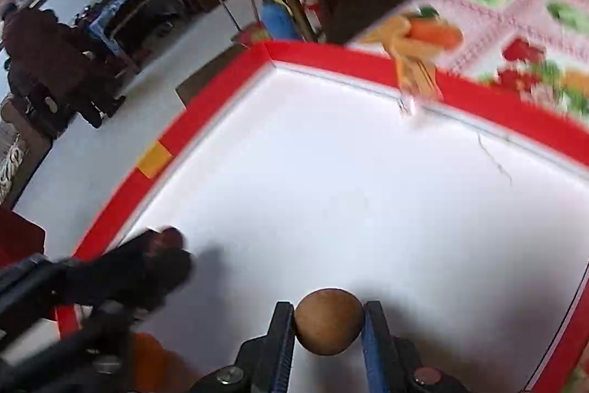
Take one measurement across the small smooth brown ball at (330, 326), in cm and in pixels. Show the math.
Real size ≈ 2.3 cm
Opposite edges: (324, 288), (335, 354)
Size in the image = √((335 - 324)² + (354 - 288)²) = 67 px
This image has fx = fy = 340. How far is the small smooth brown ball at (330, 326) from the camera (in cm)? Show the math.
Distance = focal length · real size / size in the image = 340 · 2.3 / 67 = 11.7 cm
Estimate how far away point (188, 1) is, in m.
2.709
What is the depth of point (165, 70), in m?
2.334
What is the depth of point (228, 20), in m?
2.386
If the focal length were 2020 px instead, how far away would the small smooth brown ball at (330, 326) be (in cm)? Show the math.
Distance = focal length · real size / size in the image = 2020 · 2.3 / 67 = 69.3 cm
